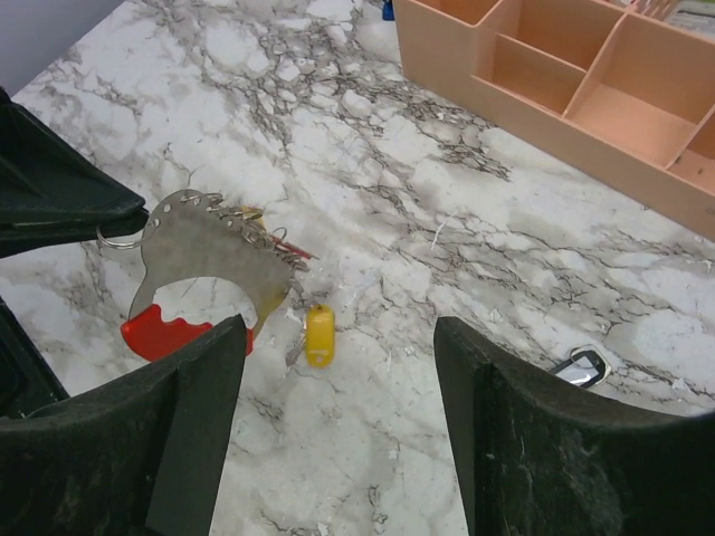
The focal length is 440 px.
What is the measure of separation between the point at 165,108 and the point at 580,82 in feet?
1.33

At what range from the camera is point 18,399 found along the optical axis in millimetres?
376

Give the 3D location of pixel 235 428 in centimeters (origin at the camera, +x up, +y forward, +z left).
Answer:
(-11.9, 33.0, 9.4)

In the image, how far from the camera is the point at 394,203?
37.5cm

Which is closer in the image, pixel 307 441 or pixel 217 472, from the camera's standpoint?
pixel 217 472

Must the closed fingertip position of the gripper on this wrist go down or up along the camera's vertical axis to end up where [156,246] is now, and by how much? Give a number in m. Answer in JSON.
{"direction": "up", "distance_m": 0.029}

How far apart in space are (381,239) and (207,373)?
26.8 centimetres

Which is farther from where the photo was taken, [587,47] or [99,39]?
[99,39]

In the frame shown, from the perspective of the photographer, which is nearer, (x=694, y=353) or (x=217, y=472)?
(x=217, y=472)

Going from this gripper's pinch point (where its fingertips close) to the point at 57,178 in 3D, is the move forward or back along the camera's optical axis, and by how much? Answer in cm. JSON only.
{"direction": "forward", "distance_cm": 3.6}

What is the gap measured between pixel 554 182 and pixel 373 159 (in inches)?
6.07

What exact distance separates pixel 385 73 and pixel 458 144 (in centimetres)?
11.4

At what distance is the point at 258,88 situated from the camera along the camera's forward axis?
0.46 metres

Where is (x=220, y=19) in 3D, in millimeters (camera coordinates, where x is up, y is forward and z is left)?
(295, 514, 164)

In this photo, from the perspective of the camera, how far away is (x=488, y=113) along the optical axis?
379 mm

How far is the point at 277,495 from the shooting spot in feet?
1.01

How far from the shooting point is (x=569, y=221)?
340mm

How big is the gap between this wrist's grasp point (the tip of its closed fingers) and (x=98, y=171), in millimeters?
131

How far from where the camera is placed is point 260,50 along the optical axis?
0.48 m

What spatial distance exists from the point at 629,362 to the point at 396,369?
15.9 centimetres

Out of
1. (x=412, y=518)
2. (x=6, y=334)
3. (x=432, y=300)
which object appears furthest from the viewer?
(x=6, y=334)

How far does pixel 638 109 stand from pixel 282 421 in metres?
0.36

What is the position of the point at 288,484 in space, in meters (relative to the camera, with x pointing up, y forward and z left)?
(-0.151, 0.308, 0.050)

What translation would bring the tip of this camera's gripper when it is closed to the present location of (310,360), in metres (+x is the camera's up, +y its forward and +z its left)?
(-0.050, 0.184, 0.031)

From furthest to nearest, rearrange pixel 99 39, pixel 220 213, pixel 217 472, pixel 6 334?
pixel 99 39 → pixel 6 334 → pixel 220 213 → pixel 217 472

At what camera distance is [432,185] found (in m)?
0.38

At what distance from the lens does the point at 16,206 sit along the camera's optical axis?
169 mm
